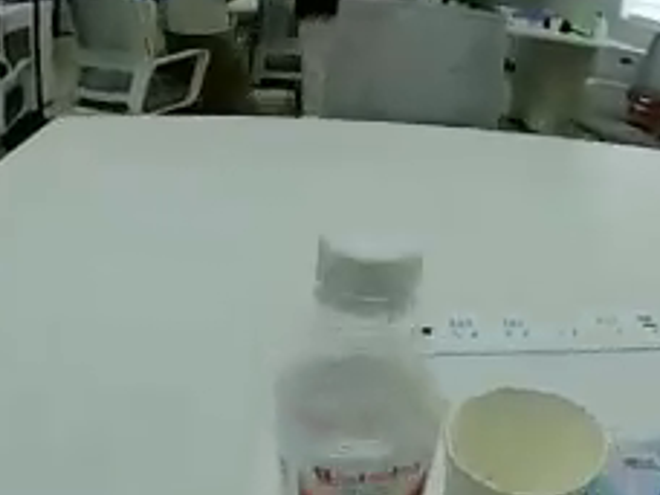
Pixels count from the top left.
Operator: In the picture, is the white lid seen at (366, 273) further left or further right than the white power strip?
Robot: left
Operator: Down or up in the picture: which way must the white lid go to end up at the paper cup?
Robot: down
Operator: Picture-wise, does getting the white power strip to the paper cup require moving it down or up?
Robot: down
